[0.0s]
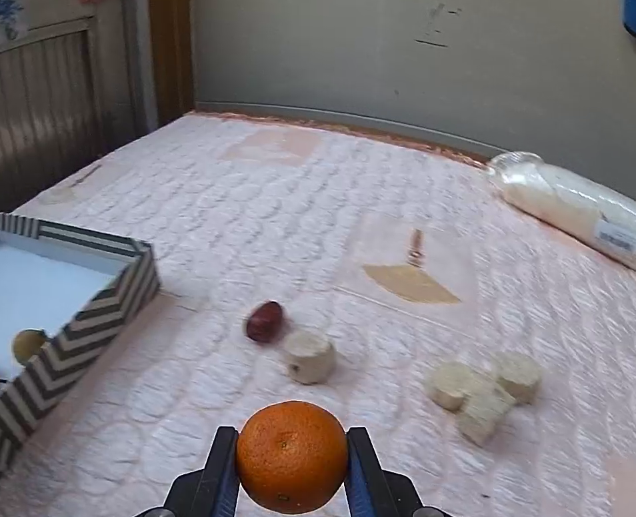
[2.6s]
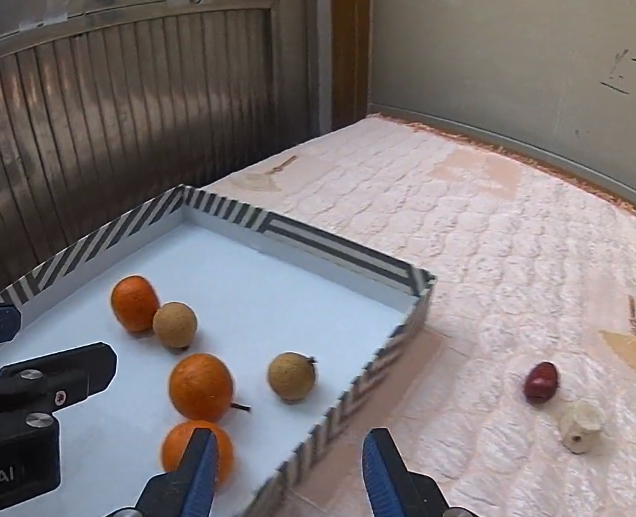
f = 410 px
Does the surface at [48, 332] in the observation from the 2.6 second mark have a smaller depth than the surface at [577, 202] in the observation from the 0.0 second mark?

yes

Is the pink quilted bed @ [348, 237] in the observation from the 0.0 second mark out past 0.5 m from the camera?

no

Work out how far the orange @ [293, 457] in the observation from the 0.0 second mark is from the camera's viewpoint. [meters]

0.09 m

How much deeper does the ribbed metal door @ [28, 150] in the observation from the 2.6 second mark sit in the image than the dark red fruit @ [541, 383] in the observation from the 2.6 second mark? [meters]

0.16 m

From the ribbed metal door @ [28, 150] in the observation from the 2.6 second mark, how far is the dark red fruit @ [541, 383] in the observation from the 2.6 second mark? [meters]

0.50 m

